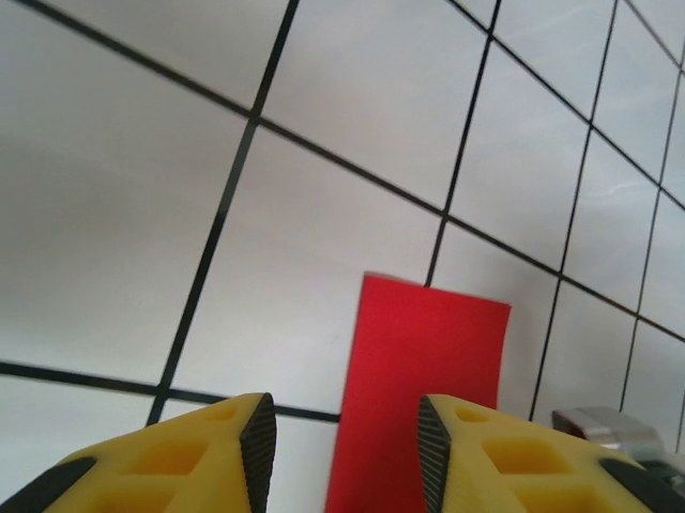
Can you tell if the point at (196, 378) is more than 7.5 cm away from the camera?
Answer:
Yes.
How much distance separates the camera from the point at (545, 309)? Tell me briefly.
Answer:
I'd say 24.4 cm.
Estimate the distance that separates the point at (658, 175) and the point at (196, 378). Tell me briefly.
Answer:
About 35.0 cm, straight-line.
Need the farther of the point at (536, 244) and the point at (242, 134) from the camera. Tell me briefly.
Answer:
My answer is the point at (536, 244).
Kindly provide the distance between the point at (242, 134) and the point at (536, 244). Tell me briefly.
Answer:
Roughly 17.4 cm in a straight line.
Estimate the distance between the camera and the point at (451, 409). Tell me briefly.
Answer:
Roughly 8.0 cm.
